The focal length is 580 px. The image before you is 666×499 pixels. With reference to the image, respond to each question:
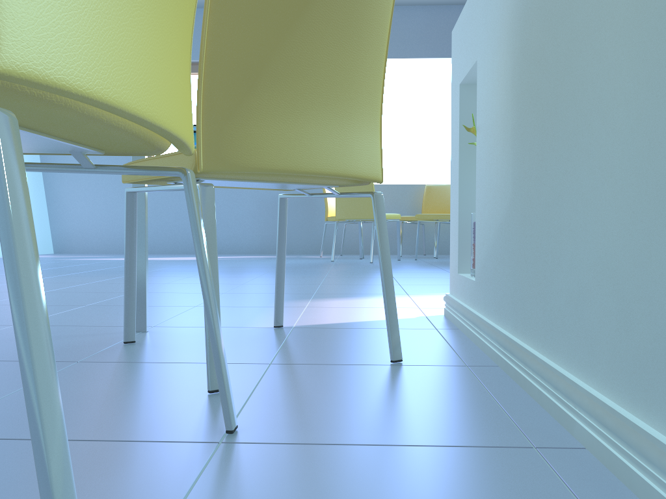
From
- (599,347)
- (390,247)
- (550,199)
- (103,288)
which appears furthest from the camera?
(390,247)

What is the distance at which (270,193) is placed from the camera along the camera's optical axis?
19.3 ft

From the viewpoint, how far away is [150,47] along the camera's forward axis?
508 millimetres

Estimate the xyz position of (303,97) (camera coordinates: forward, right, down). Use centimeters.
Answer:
(96, -5, -25)

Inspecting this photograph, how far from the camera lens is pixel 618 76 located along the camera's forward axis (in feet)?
1.95

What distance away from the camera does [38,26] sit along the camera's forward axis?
0.36 metres

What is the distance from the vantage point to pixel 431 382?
917 mm

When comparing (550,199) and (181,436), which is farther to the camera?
(550,199)

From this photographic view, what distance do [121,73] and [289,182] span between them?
0.63m

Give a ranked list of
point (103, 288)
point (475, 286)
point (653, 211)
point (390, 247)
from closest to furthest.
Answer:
point (653, 211)
point (475, 286)
point (103, 288)
point (390, 247)

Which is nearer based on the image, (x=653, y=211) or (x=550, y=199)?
(x=653, y=211)

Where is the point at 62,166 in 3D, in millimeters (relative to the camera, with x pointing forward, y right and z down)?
(681, -320, -98)

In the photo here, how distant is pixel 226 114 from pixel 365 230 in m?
5.00

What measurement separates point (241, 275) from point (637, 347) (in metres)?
2.65

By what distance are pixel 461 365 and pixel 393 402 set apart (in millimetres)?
267

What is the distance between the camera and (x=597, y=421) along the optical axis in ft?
2.03

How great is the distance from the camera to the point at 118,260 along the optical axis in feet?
15.4

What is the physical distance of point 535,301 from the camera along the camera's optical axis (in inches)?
33.9

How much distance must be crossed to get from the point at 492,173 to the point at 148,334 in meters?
0.84

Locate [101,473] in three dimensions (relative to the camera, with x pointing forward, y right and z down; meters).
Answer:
(0.57, -0.23, 0.22)

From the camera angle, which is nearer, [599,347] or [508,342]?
[599,347]

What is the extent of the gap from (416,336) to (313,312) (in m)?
0.46

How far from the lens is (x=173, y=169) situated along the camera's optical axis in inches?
26.2
